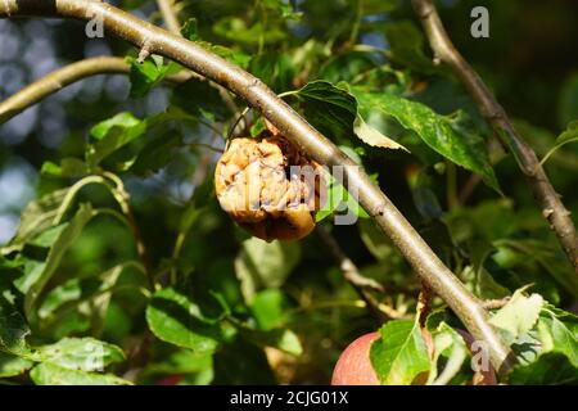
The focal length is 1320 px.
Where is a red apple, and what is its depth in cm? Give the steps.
Pixel: (356, 364)
Endpoints: (346, 384), (371, 333)
Size in the image = sqrt((371 - 346)^2 + (384 - 333)^2) = 57 px
Actual size ≈ 2.8 cm
Depth = focal length * actual size / size in the image = 1320 * 2.8 / 57 = 64.8 cm
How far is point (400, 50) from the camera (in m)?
0.83
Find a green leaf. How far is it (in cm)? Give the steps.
Pixel: (432, 130)
Endpoints: (355, 87), (497, 183)
Size in the image = sqrt((497 - 355)^2 + (183 - 87)^2) = 171 px
Actual size ≈ 8.8 cm
Depth = focal length * actual size / size in the image = 1320 * 8.8 / 171 = 67.9 cm
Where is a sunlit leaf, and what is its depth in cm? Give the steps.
Pixel: (71, 376)
Endpoints: (30, 373), (130, 383)
Size in the image = sqrt((130 - 30)^2 + (383 - 373)^2) = 100 px
Actual size ≈ 5.2 cm
Depth = focal length * actual size / size in the image = 1320 * 5.2 / 100 = 68.6 cm
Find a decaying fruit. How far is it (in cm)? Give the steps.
Pixel: (269, 186)
Endpoints: (229, 145), (311, 230)
Size in the image = sqrt((311 - 229)^2 + (230 - 145)^2) = 118 px
Actual size ≈ 5.8 cm
Depth = focal length * actual size / size in the image = 1320 * 5.8 / 118 = 64.9 cm
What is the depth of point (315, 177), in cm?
65.8
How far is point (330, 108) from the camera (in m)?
0.65
